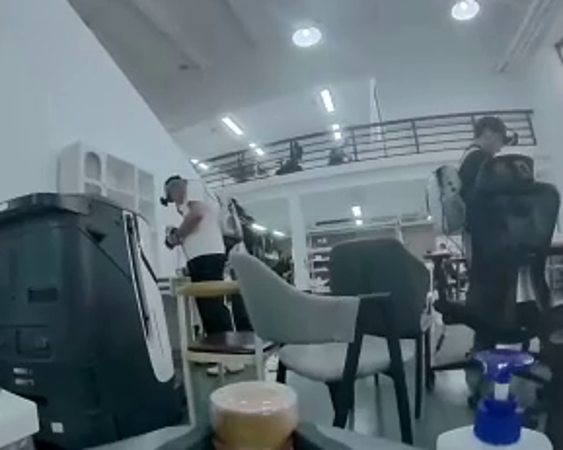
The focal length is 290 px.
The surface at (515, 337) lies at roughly 112.3 centimeters from the camera.
